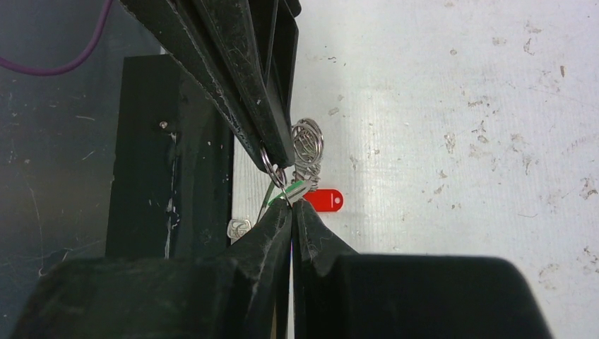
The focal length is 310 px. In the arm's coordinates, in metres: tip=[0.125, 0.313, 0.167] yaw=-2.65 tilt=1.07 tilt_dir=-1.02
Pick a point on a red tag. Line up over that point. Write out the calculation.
Red tag: pixel (325, 199)
Where the gripper would land: (310, 219)
Error right in the image ≈ 0.015 m
Error up in the image ≈ 0.019 m
Image right, in the arm's axes = (cos(yaw), sin(yaw)) = (cos(-2.65), sin(-2.65)) = (-0.882, -0.472)
Image up, in the arm's axes = (-sin(yaw), cos(yaw)) = (0.472, -0.882)
Move = error right × image right + error up × image up = 0.015 × (-0.882, -0.472) + 0.019 × (0.472, -0.882) = (-0.004, -0.024) m
Goal = tip + move = (0.125, 0.313) + (-0.004, -0.024) = (0.121, 0.289) m
Length of the move = √((-0.004)² + (-0.024)²) = 0.024 m
Already lined up (within 0.02 m)? 0.024 ≥ 0.02, so no
